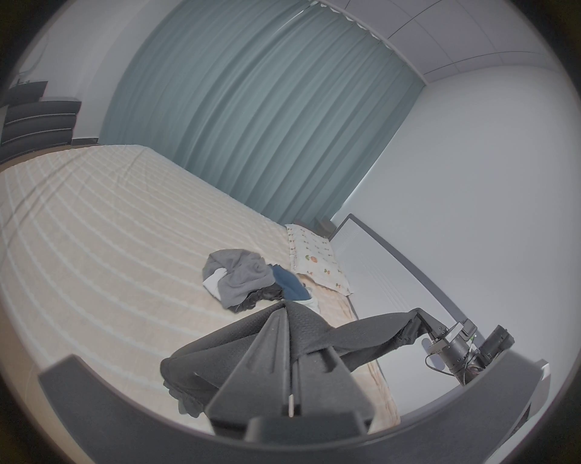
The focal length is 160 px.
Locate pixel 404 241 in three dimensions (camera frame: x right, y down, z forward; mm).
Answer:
(678, 58, 798)

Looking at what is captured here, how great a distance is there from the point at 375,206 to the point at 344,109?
3.379 feet

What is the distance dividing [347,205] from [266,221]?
888 mm

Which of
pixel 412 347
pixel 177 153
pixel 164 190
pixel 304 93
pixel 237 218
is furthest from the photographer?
pixel 177 153

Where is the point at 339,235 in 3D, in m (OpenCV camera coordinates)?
(0.460, 0.035, 1.400)

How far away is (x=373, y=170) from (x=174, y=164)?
1902mm

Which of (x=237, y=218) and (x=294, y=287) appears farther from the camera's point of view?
(x=237, y=218)

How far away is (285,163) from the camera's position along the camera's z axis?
1.48 m

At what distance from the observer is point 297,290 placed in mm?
608

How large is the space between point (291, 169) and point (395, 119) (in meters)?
1.35

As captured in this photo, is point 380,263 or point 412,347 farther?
point 380,263

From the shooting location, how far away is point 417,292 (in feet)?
1.88

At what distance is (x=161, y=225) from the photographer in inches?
21.23

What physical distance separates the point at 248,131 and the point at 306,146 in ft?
1.91

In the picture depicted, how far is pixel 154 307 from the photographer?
30.4 cm

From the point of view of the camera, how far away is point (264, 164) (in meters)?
1.47

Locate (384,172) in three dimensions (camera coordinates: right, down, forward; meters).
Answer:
(0.900, -0.563, 1.292)

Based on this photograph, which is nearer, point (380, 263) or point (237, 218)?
point (380, 263)

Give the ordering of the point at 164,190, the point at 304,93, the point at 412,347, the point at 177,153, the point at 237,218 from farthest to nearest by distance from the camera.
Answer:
the point at 177,153 > the point at 304,93 > the point at 237,218 > the point at 164,190 > the point at 412,347

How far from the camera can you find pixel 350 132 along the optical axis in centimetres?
139.1

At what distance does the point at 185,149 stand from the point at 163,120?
0.45 metres

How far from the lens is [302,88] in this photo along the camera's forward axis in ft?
3.86

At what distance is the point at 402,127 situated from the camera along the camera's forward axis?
4.320 ft
